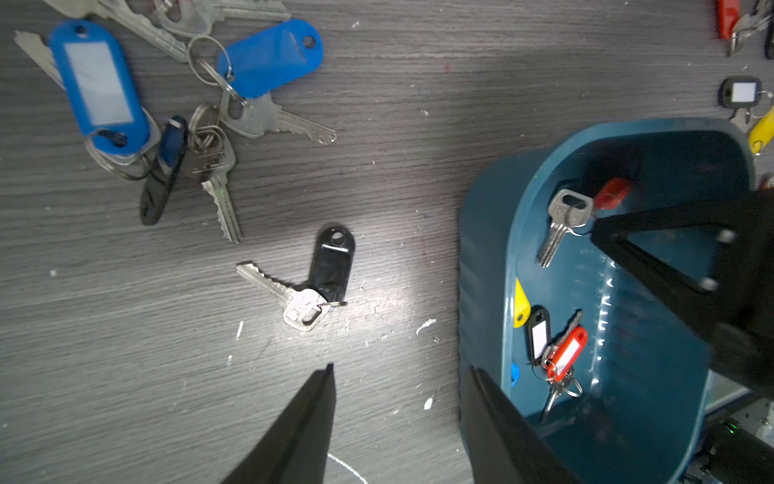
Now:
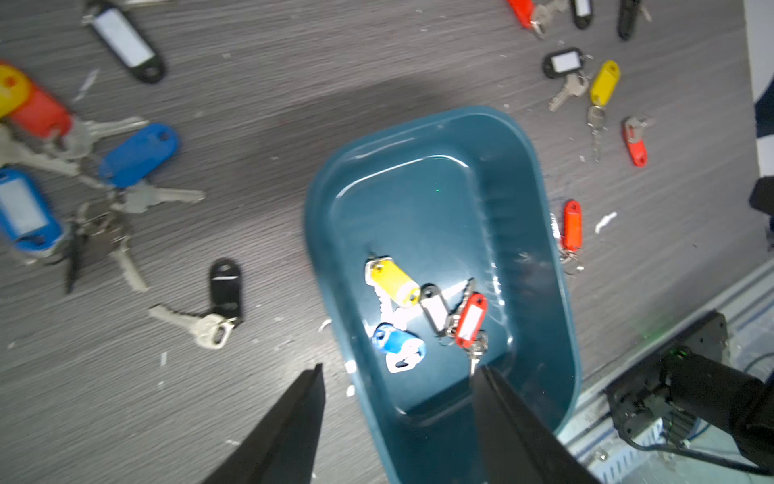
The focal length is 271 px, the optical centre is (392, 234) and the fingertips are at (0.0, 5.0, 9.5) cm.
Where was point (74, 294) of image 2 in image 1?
[148, 225]
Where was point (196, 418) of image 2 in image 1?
[260, 405]
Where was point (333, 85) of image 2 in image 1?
[514, 39]
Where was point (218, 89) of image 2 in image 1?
[386, 0]
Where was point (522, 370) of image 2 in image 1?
[602, 417]
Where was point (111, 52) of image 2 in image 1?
out of view
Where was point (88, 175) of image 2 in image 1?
[201, 66]
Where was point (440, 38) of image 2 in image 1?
[639, 19]
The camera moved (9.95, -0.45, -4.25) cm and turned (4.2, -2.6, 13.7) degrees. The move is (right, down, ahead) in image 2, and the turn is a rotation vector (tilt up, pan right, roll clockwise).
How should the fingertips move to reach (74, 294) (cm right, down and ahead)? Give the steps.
Match in image 1: (148, 225)
Lens distortion: small
With the camera's turn undone = (148, 225) rotated by (-4.2, 2.6, -13.7) degrees = (174, 300)
Disparity in x = 174 - 74 = 100 px
Pixels from centre = 174 - 392 = -218 px
Depth = (focal length * move right - pixels from centre * move ahead) / disparity = (271 * 9.95 - (-218) * (-4.25)) / 100 = (2696.45 - 926.5) / 100 = 1769.95 / 100 = 17.7 cm
Right of the camera ≈ -20.9 cm
Down from the camera ≈ 3.7 cm
From the fingertips = (right, down, depth) - fingertips = (-20.9, 3.7, 17.7) - (0.0, 5.0, 9.5) = (-20.9, -1.3, 8.2) cm
Between the fingers? no
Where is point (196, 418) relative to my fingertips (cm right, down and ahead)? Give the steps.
Match in image 1: (260, 405)
Lens distortion: small
With the camera's turn undone = (260, 405) rotated by (-4.2, 2.6, -13.7) degrees = (316, 457)
Disparity in x = 316 - 196 = 120 px
Pixels from centre = 316 - 392 = -76 px
Depth = (focal length * move right - pixels from centre * move ahead) / disparity = (271 * 9.95 - (-76) * (-4.25)) / 120 = (2696.45 - 323) / 120 = 2373.45 / 120 = 19.8 cm
Right of the camera ≈ -14.4 cm
Down from the camera ≈ 12.7 cm
From the fingertips = (right, down, depth) - fingertips = (-14.4, 12.7, 19.8) - (0.0, 5.0, 9.5) = (-14.4, 7.7, 10.3) cm
Between the fingers? no
